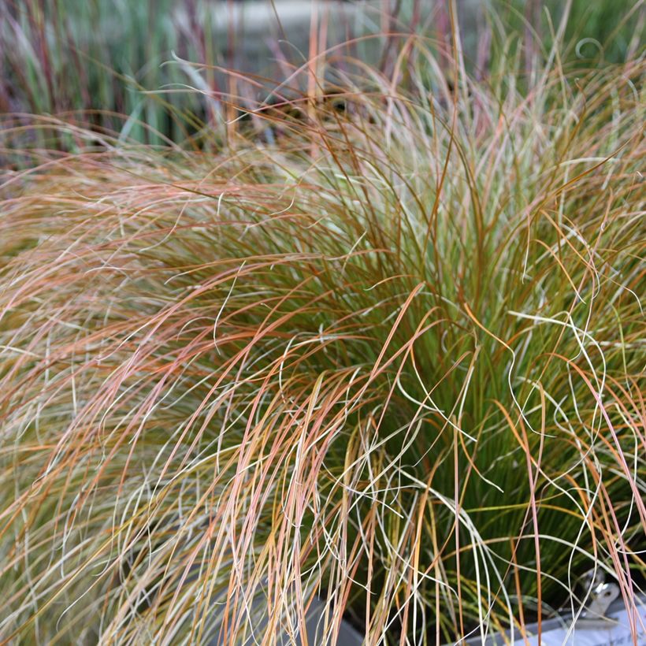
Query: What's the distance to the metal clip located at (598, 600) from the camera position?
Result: 0.804 meters.
